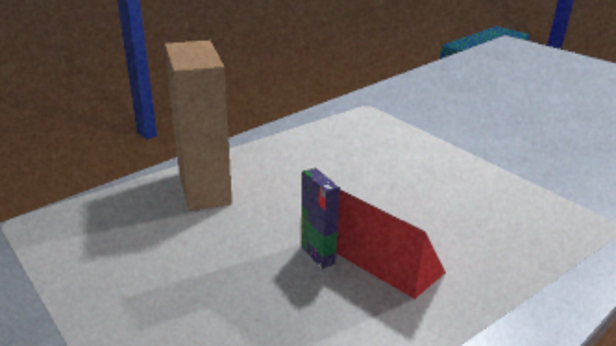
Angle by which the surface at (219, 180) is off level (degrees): 90
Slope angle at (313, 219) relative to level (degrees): 90
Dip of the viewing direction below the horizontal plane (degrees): 30
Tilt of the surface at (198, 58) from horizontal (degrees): 0
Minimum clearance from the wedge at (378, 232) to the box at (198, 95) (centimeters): 13.1
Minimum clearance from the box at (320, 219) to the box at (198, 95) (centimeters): 11.6
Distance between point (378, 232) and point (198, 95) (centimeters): 23.8
